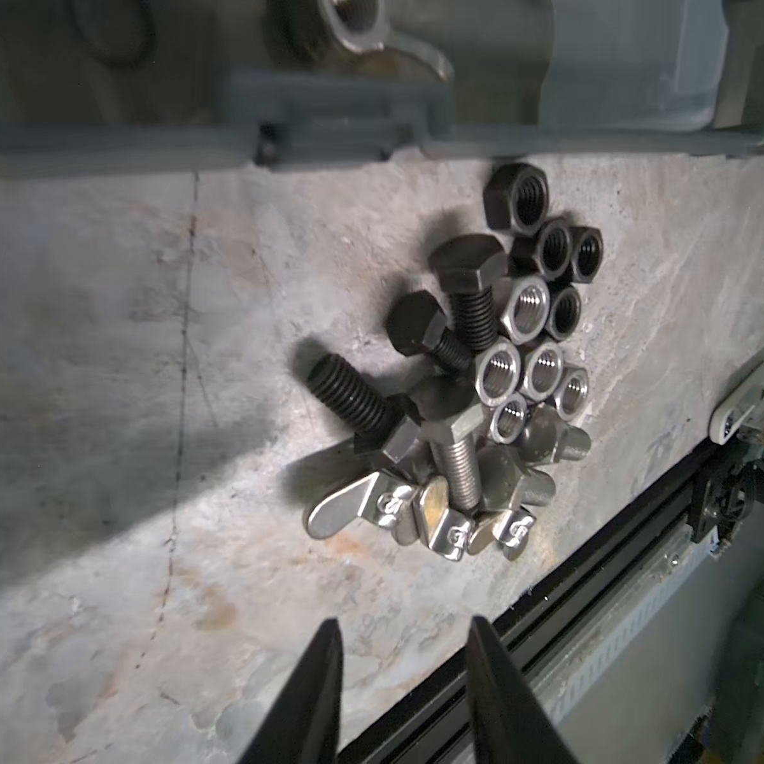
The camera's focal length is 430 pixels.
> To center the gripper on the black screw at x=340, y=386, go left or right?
The black screw at x=340, y=386 lies to the gripper's left.
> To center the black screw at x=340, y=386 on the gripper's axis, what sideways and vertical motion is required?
The in-plane displacement from the gripper axis to the black screw at x=340, y=386 amounts to 1.7 centimetres left and 3.5 centimetres up.
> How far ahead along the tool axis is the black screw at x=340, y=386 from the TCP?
Depth-wise, along the approach, the black screw at x=340, y=386 lies in front of the fingers by 4.8 centimetres.
